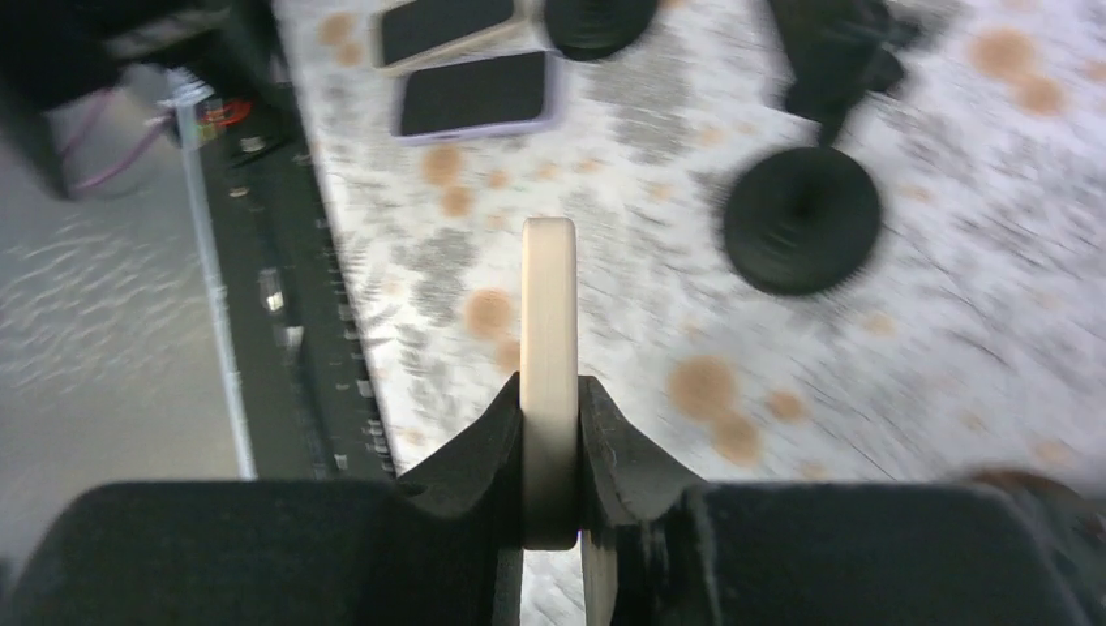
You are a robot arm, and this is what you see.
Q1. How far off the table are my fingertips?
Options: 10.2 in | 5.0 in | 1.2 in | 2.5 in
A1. 10.2 in

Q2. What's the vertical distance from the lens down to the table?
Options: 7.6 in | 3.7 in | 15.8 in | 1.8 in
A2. 15.8 in

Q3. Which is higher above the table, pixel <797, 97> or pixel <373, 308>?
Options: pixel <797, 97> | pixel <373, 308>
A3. pixel <797, 97>

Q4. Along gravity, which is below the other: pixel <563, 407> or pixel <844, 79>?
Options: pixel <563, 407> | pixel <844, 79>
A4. pixel <844, 79>

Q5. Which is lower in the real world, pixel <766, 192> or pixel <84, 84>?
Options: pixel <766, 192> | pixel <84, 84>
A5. pixel <766, 192>

